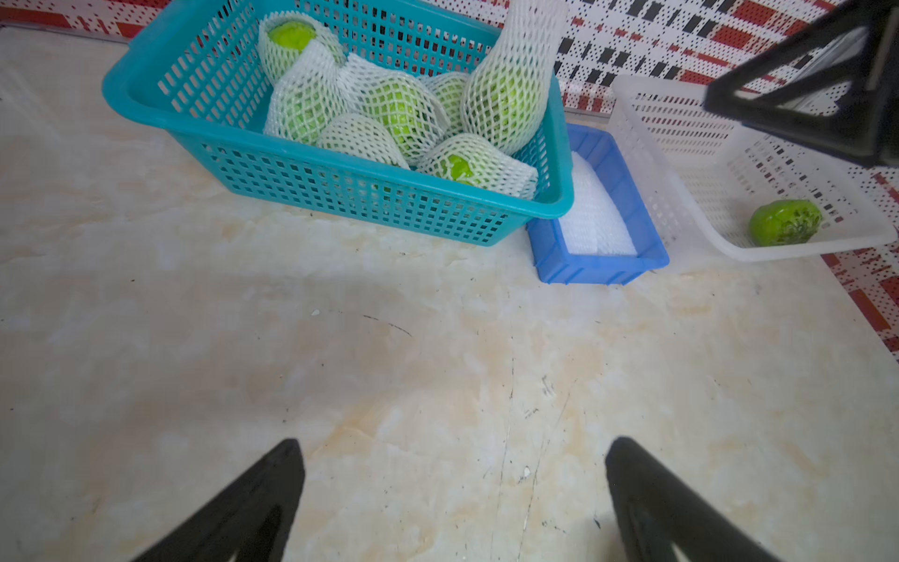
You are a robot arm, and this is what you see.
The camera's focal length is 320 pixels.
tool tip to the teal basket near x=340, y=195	0.248 m
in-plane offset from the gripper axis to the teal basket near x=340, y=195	left 0.103 m, up 0.021 m
